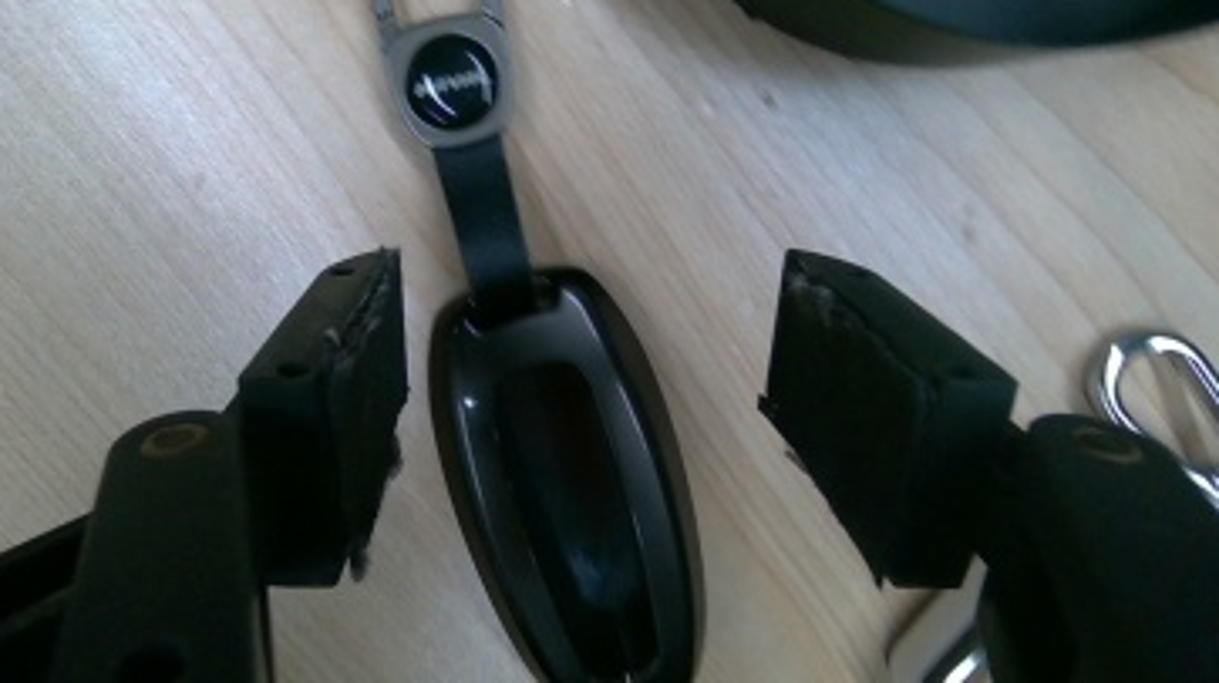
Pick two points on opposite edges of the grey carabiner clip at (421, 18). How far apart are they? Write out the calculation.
Physical size ≈ 2.1 cm
Edge pixels: (377, 26), (500, 5)
Size in pixels = √((500 - 377)² + (26 - 5)²) = 125 px
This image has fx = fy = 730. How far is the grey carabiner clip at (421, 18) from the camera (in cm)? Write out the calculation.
Distance from the camera = focal length · physical size / size in pixels = 730 · 2.1 / 125 = 12.3 cm
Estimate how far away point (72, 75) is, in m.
0.124
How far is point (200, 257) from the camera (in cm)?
13.1
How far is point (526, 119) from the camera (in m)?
0.129
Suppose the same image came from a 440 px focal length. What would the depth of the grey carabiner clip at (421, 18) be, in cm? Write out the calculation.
Distance from the camera = focal length · physical size / size in pixels = 440 · 2.1 / 125 = 7.4 cm
